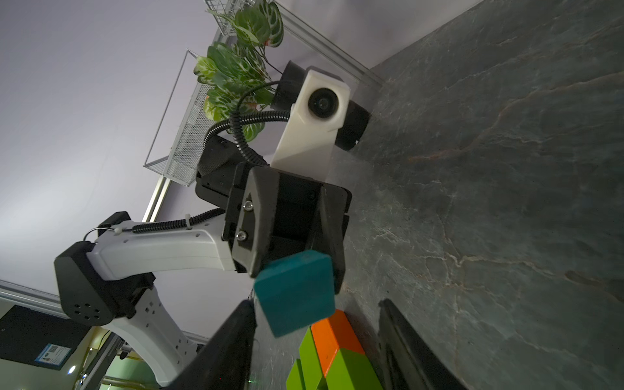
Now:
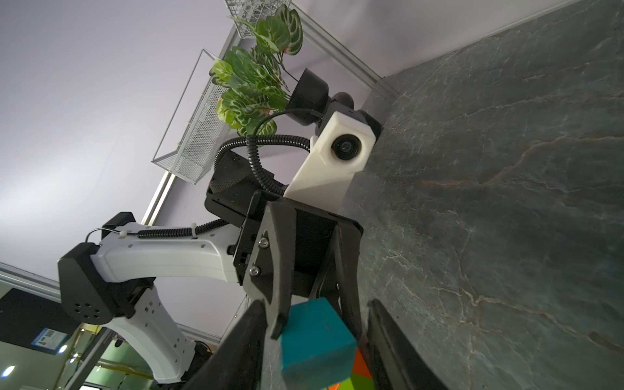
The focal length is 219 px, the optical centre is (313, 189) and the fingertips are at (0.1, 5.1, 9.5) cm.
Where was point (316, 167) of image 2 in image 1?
[296, 129]
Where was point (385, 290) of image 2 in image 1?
[375, 267]
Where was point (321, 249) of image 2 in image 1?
[309, 216]
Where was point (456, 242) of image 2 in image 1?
[440, 209]
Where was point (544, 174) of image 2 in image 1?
[519, 129]
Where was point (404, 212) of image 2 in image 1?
[391, 190]
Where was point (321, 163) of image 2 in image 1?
[300, 123]
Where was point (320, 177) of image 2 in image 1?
[302, 142]
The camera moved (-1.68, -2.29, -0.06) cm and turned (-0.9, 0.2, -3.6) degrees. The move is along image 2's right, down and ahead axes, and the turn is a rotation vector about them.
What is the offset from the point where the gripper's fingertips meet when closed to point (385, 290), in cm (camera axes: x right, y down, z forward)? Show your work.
Match in image 1: (375, 267)
Lens distortion: small, but non-square pixels can throw off triangulation
Estimated depth ≈ 23.9 cm
Right of the camera ≈ 7.9 cm
Down from the camera ≈ 10.2 cm
Offset = (right, down, depth) - fingertips = (7.9, 10.2, 23.9) - (0.1, 5.1, 9.5) = (7.8, 5.1, 14.4) cm
If I closed now, would that point be between the fingertips? no
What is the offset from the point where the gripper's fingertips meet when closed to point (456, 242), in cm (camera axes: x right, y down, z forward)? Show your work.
Match in image 1: (440, 209)
Lens distortion: small, but non-square pixels can throw off triangulation
Estimated depth ≈ 19.2 cm
Right of the camera ≈ 12.5 cm
Down from the camera ≈ 4.3 cm
Offset = (right, down, depth) - fingertips = (12.5, 4.3, 19.2) - (0.1, 5.1, 9.5) = (12.4, -0.8, 9.7) cm
If I closed now, would that point be between the fingertips? no
